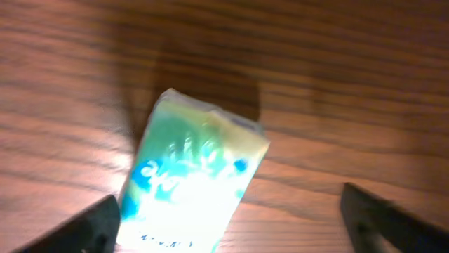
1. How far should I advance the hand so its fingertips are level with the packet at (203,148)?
0.8 centimetres
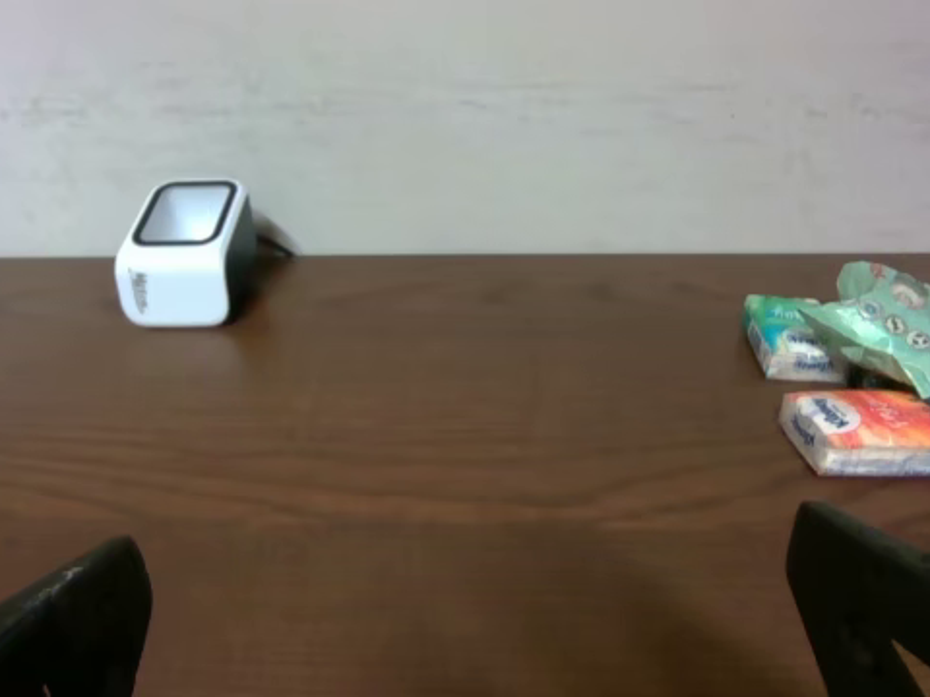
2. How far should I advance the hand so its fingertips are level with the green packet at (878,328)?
26.7 centimetres
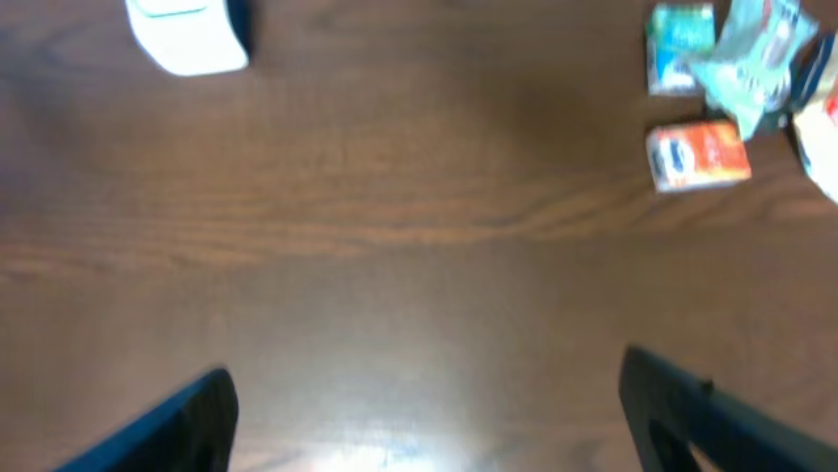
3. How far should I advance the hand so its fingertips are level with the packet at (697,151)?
29.7 centimetres
